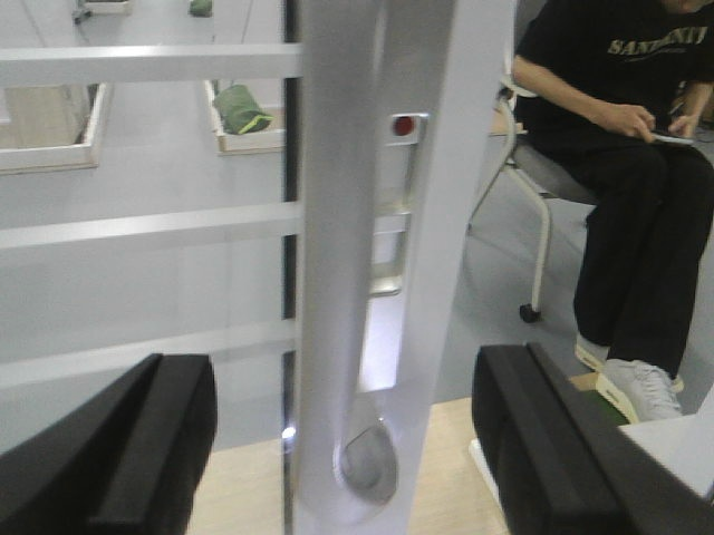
How much farther from the viewer is the seated person at column 624, row 146 than the door at column 468, row 166? Report lengths in centimeters.

100.4 centimetres.

What's the depth to point column 691, row 85? Report lengths in centimeters.

147.4 centimetres from the camera.

is the pull handle at column 334, row 223 closer than 60 centimetres to the camera

Yes

Taking 12 centimetres as the threshold, is point column 373, row 104 beyond it from the camera?

Yes

Give the 3D distance separating the seated person at column 624, row 146 and the door at column 468, row 166. Report lengths in centimeters.

Close to 117.8 centimetres.

Tell me if point column 648, row 78 is beyond 200 centimetres from the camera.

No

What is the distance between the camera and point column 578, row 299? Report lengths in centimeters.

The depth is 139.9 centimetres.

